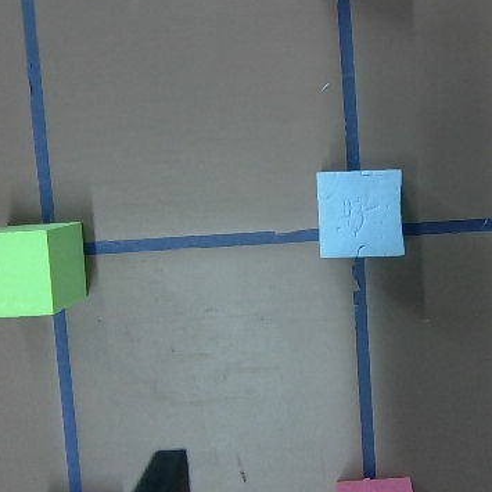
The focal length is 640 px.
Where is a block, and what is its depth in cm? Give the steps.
Pixel: (24, 269)
Edge pixels: (21, 227), (28, 315)
Apparent size = sqrt((28 - 21)^2 + (315 - 227)^2) = 88 px
Physical size ≈ 6.2 cm
Distance = focal length * physical size / apparent size = 640 * 6.2 / 88 = 45.1 cm
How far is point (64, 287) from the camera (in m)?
0.467
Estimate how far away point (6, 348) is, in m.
0.512
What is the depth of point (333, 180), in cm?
43.9
